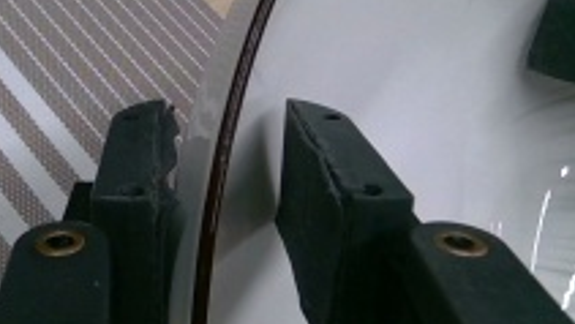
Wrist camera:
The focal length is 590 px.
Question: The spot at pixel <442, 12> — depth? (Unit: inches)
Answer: 6.4 inches

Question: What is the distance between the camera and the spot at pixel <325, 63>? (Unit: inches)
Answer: 5.1 inches

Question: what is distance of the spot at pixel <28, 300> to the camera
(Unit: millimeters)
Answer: 58 millimeters

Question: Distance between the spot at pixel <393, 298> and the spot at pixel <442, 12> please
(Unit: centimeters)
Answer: 10.5 centimeters

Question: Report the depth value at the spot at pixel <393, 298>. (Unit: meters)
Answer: 0.077 meters

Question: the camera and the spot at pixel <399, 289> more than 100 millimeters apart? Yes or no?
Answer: No

